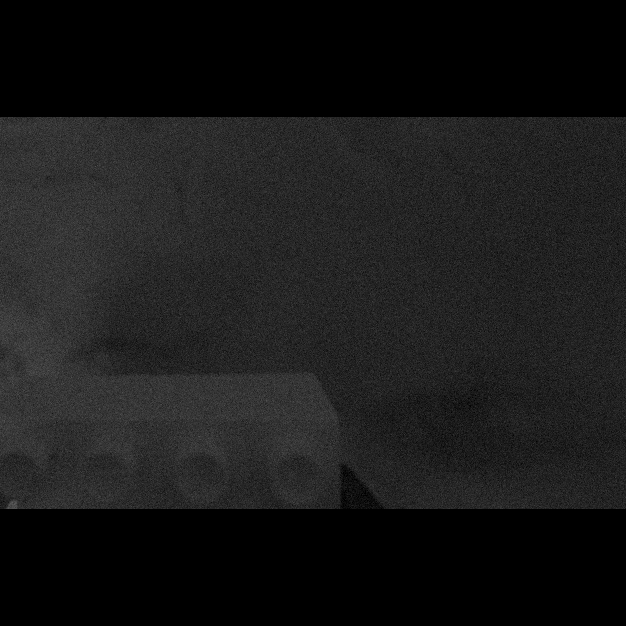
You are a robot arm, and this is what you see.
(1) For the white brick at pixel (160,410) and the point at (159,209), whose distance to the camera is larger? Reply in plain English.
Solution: I think the point at (159,209).
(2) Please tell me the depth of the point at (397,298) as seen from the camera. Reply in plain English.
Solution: Roughly 4.9in.
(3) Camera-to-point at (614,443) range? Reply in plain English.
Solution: I'd say 5.5in.
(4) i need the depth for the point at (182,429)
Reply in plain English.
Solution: The depth is 3.3in.
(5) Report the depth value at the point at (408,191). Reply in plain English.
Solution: Approximately 4.7in.
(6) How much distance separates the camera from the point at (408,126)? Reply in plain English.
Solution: I'd say 4.5in.
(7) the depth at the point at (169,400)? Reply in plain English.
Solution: 3.5in or so.
